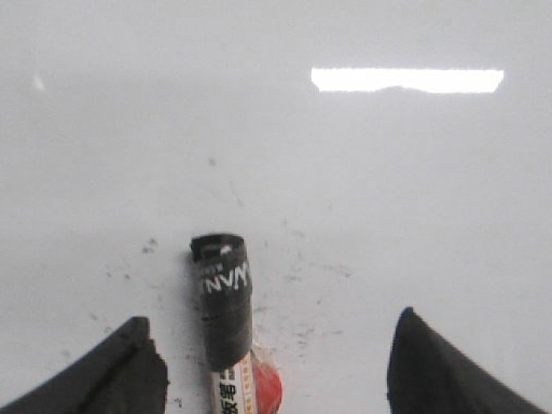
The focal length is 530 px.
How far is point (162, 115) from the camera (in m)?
0.203
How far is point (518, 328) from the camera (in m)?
0.228
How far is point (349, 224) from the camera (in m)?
0.216
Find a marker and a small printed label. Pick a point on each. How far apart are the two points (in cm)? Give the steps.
Marker: at (220, 259), depth ≈ 19.3 cm
Small printed label: at (232, 385), depth ≈ 20.6 cm
Difference in the image plane ≈ 5.0 cm
Depth difference = 20.6 − 19.3 = 1.3 cm
Total distance = √(difference in the image plane² + depth difference²) = √(5.0² + 1.3²) = 5.2 cm
